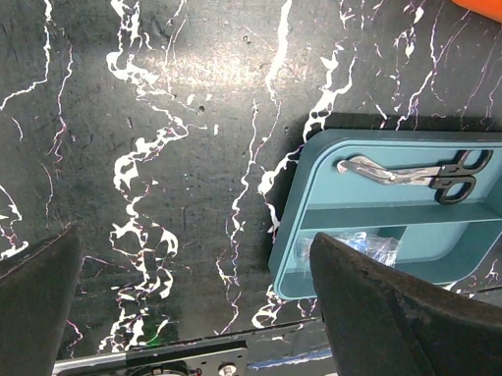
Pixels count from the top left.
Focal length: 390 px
**My fingers vs the scissors at (439, 178): how far apart, left to right?
Options: 20 cm right | 20 cm left**
20 cm right

**How much further along its pointing direction must the tool tip go to reach the level of the scissors at (439, 178)?
Options: 9 cm | 20 cm | 29 cm | 13 cm**
13 cm

